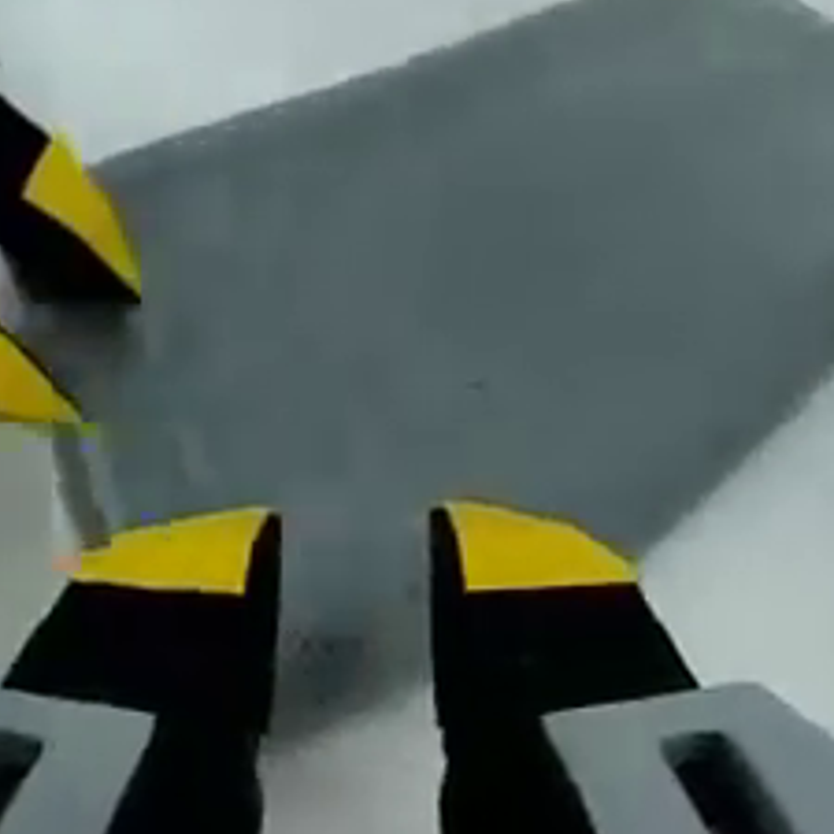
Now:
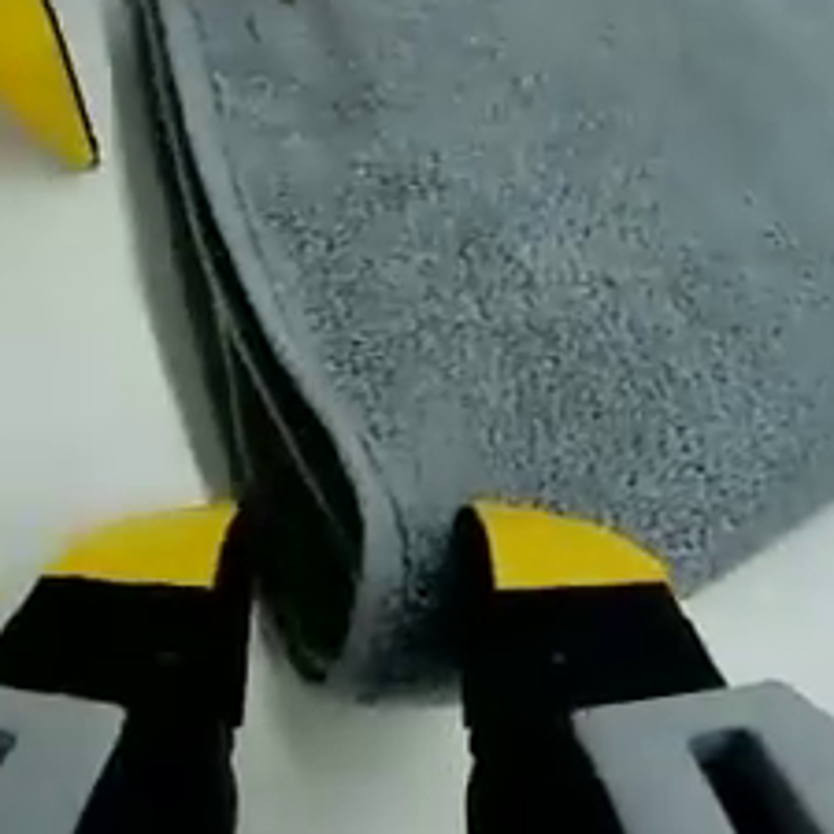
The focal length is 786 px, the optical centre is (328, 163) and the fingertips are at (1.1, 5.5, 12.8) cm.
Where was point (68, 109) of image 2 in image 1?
[45, 393]
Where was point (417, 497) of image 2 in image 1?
[317, 612]
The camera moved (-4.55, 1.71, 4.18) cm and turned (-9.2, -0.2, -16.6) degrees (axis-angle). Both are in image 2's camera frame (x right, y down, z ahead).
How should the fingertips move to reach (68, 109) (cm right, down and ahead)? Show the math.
Match in image 1: (45, 393)
Lens distortion: too large to triangulate
Estimated depth ≈ 15.1 cm
Right of the camera ≈ -5.2 cm
Down from the camera ≈ -1.1 cm
Offset = (right, down, depth) − fingertips = (-5.2, -1.1, 15.1) − (1.1, 5.5, 12.8) = (-6.3, -6.6, 2.3) cm
Between the fingers? no
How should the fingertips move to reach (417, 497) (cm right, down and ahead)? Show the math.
Match in image 1: (317, 612)
Lens distortion: too large to triangulate
Estimated depth ≈ 11.6 cm
Right of the camera ≈ 1.4 cm
Down from the camera ≈ 5.3 cm
Offset = (right, down, depth) − fingertips = (1.4, 5.3, 11.6) − (1.1, 5.5, 12.8) = (0.3, -0.2, -1.2) cm
Between the fingers? yes
